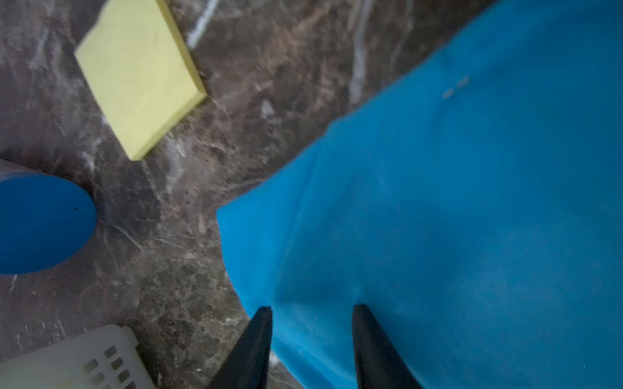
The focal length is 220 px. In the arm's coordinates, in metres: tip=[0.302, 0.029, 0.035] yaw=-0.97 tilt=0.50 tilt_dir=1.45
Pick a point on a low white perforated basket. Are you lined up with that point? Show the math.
Low white perforated basket: pixel (94, 361)
Going straight down, the gripper lands at: (323, 296)
Gap right in the image ≈ -0.178 m
Gap up in the image ≈ -0.081 m
Image right, in the arm's axes = (cos(yaw), sin(yaw)) = (cos(-0.97), sin(-0.97)) = (0.565, -0.825)
Image up, in the arm's axes = (-sin(yaw), cos(yaw)) = (0.825, 0.565)
Move = gap right * image right + gap up * image up = -0.178 * (0.565, -0.825) + (-0.081) * (0.825, 0.565) = (-0.167, 0.101) m
Goal = tip + move = (0.302, 0.029) + (-0.167, 0.101) = (0.135, 0.130) m
Length of the move = sqrt((-0.167)^2 + 0.101^2) = 0.195 m
Lined up (within 0.02 m)? 0.195 >= 0.02, so no
